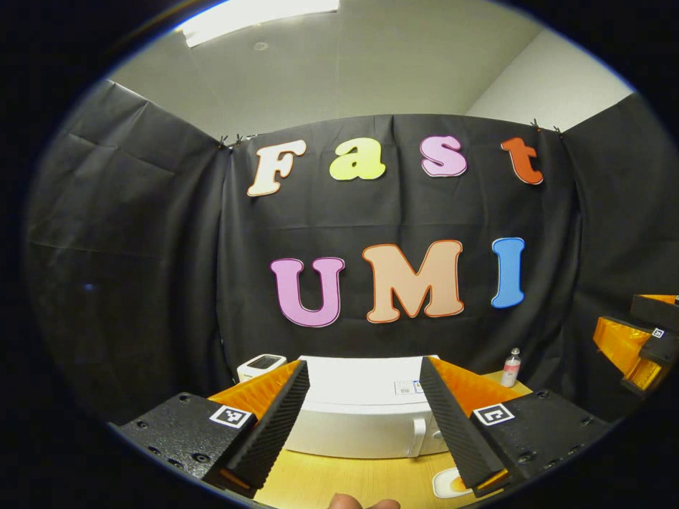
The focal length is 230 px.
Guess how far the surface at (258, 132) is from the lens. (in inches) 47.7 inches.
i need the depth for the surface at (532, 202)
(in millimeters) 665 millimeters.
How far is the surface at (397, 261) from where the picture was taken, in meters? 0.755 meters.
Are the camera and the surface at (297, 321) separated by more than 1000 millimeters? No.
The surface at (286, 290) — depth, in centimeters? 84.1 centimeters.
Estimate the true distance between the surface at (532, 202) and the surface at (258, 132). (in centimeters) 155.5 centimeters.
